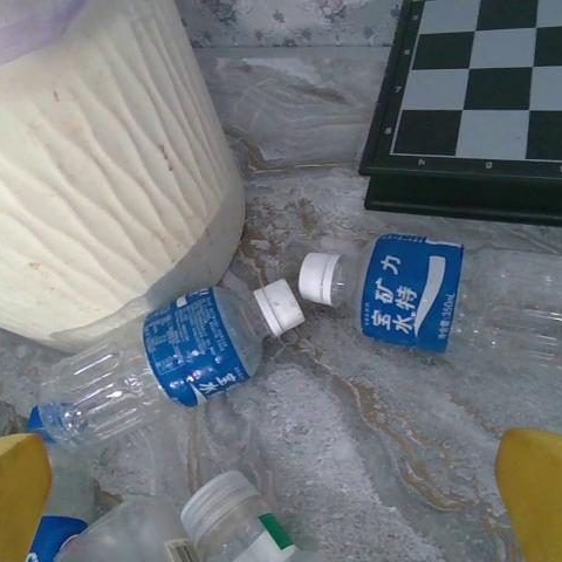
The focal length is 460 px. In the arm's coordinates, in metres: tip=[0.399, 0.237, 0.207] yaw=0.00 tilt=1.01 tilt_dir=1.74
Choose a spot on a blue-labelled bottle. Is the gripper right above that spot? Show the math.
Blue-labelled bottle: pixel (185, 351)
Going straight down, the gripper lands at: (365, 517)
Offset right in the image ≈ -0.082 m
Offset up in the image ≈ 0.080 m
Image right, in the arm's axes = (cos(yaw), sin(yaw)) = (cos(0.00), sin(0.00)) = (1.000, 0.000)
Image up, in the arm's axes = (-sin(yaw), cos(yaw)) = (0.000, 1.000)
Move = offset right * image right + offset up * image up = -0.082 * (1.000, 0.000) + 0.080 * (0.000, 1.000) = (-0.082, 0.080) m
Target = tip + move = (0.399, 0.237) + (-0.082, 0.080) = (0.317, 0.317) m
Distance to move = sqrt((-0.082)^2 + 0.080^2) = 0.115 m
Lined up (within 0.02 m)? 0.115 >= 0.02, so no
